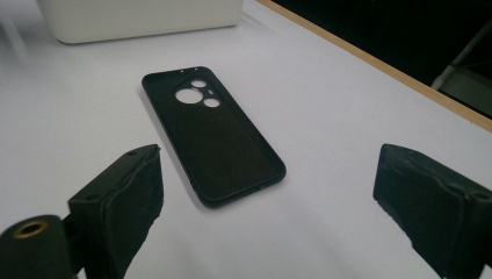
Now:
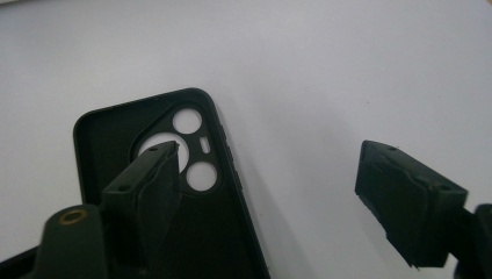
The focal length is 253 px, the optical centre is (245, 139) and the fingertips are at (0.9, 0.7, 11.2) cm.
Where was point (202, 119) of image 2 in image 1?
[207, 83]
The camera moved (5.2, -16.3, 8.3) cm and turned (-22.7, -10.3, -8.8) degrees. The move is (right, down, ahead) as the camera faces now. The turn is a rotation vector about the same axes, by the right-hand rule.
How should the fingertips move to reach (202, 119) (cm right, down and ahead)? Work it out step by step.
In image 1: (207, 83)
Lens distortion: small
With the camera's turn undone = (207, 83) rotated by (22.7, 10.3, 8.8) degrees = (270, -41)
Disparity in y = -41 - 119 = -160 px
Pixels from centre = -41 - 139 = -180 px
Depth = (focal length * move down - pixels from centre * move ahead) / disparity = (253 * (-16.3) - (-180) * 8.3) / (-160) = (-4123.9 - (-1494)) / (-160) = -2629.9 / (-160) = 16.4 cm
Right of the camera = (x - centre x) * depth / focal length = (202 - 245) * 16.4 / 253 = -2.8 cm
Down from the camera = (y - centre y) * depth / focal length = (119 - 139) * 16.4 / 253 = -1.3 cm
Offset = (right, down, depth) - fingertips = (-2.8, -1.3, 16.4) - (0.9, 0.7, 11.2) = (-3.7, -2.0, 5.2) cm
Would the fingertips close on that exact spot? no
